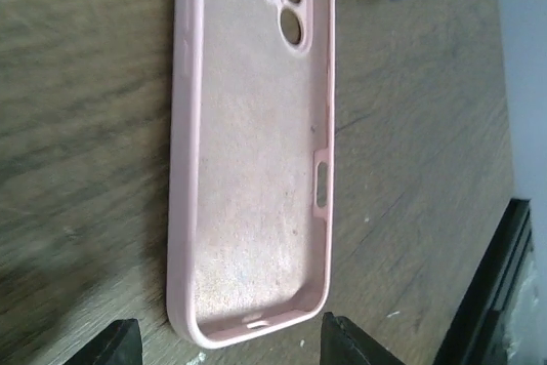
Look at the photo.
the pink phone case @ 250,151 separation from fingertips (centimetres) = 7.4
